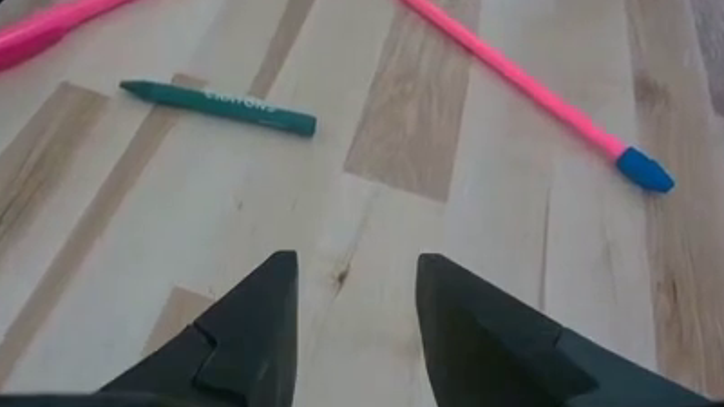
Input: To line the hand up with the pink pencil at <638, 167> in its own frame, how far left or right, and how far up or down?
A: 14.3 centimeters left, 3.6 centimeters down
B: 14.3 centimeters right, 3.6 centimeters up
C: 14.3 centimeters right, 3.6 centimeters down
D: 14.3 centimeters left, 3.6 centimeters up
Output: C: 14.3 centimeters right, 3.6 centimeters down
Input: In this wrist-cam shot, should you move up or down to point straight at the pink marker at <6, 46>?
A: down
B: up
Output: B: up
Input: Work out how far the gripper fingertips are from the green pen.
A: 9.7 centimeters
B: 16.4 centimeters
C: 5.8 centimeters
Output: B: 16.4 centimeters
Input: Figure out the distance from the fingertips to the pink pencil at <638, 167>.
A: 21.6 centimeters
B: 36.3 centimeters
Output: A: 21.6 centimeters
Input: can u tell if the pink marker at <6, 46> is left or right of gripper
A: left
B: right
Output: A: left
